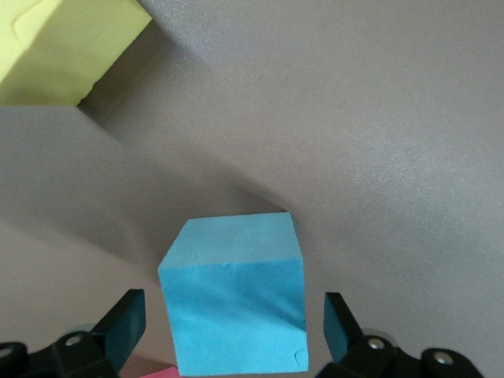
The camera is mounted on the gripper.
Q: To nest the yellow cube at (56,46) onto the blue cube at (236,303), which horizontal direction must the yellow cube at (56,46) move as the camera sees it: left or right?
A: Right.
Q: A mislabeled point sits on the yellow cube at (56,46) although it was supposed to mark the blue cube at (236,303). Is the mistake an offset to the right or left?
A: Left.
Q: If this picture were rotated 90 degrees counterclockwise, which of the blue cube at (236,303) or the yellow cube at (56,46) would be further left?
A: The yellow cube.
